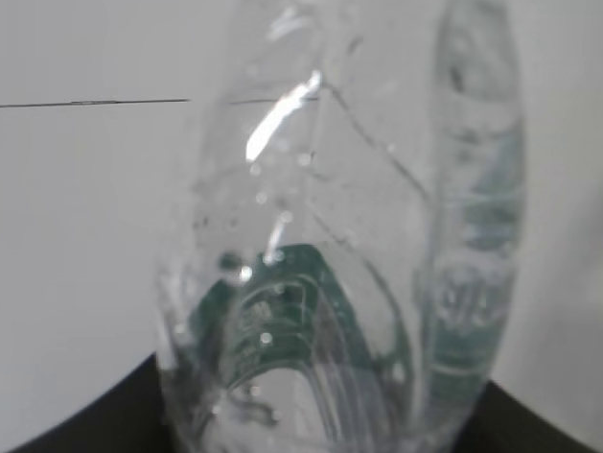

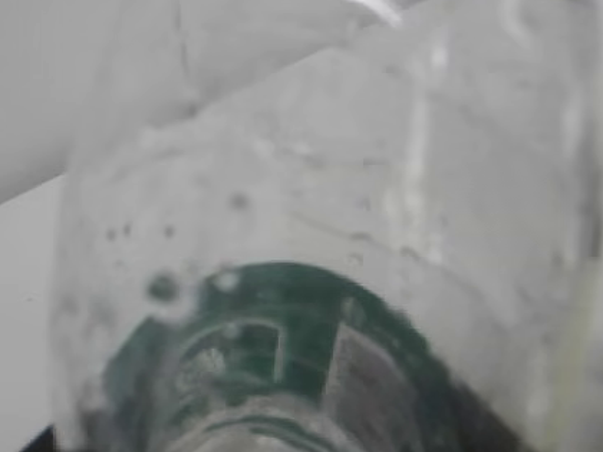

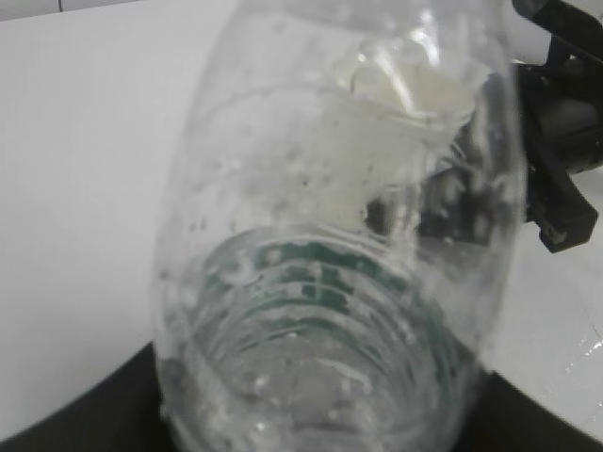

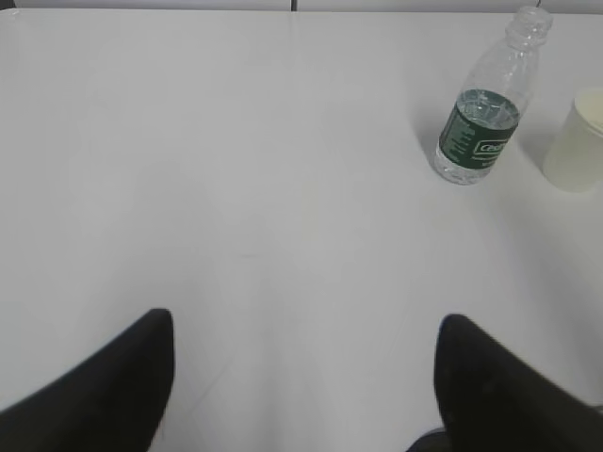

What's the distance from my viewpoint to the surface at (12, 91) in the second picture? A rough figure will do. 41 centimetres.
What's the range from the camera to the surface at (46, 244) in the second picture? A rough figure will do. 37 centimetres.
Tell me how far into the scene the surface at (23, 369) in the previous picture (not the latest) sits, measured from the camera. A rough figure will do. 16 centimetres.
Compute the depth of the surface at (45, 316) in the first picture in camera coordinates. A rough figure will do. 40 centimetres.
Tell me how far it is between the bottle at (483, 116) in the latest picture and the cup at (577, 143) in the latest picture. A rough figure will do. 10 centimetres.
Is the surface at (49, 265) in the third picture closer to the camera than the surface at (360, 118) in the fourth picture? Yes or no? Yes.
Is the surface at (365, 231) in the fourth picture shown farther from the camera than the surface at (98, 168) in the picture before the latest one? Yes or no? Yes.
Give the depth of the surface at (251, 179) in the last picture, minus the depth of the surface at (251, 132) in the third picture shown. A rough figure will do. 14 centimetres.
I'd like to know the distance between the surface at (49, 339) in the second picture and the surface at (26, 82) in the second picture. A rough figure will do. 19 centimetres.
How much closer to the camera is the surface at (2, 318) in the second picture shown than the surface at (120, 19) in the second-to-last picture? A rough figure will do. 12 centimetres.
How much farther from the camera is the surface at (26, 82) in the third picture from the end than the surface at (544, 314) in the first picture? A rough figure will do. 23 centimetres.
